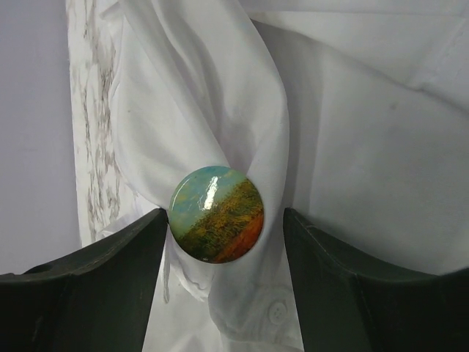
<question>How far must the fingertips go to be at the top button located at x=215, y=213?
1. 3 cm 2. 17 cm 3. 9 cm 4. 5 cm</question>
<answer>1.</answer>
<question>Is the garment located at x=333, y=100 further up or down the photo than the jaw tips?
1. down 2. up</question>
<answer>2.</answer>
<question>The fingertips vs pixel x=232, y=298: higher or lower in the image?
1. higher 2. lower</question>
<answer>1.</answer>
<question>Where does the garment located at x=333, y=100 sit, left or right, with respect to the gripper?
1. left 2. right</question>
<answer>2.</answer>
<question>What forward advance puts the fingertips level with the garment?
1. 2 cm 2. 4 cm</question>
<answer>1.</answer>
